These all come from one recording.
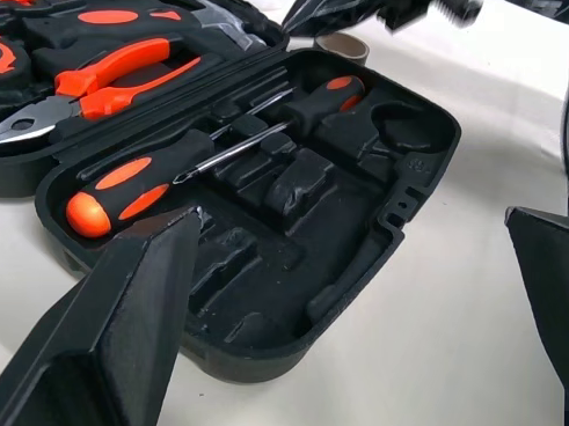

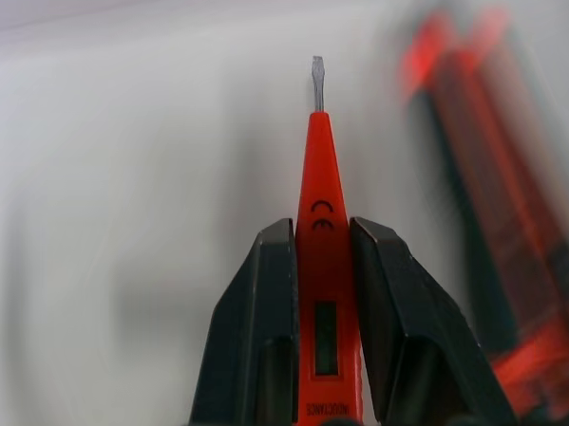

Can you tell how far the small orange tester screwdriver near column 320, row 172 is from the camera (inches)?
3.9
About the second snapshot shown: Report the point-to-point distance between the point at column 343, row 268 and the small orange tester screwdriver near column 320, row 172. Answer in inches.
1.1
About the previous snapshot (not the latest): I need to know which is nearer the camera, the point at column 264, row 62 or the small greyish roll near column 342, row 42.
point at column 264, row 62
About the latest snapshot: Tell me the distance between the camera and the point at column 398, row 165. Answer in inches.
4.9
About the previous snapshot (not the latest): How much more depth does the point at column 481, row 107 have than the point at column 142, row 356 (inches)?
12.3
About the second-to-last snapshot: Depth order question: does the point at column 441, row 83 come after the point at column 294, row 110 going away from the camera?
Yes
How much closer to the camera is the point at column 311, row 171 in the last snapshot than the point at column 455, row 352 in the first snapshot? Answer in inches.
4.1
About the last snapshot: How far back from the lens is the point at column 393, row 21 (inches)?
5.9
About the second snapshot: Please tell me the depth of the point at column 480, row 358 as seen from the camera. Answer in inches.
2.3
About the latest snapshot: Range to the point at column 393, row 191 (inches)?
4.7
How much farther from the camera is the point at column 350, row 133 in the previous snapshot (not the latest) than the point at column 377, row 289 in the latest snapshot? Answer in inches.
8.2
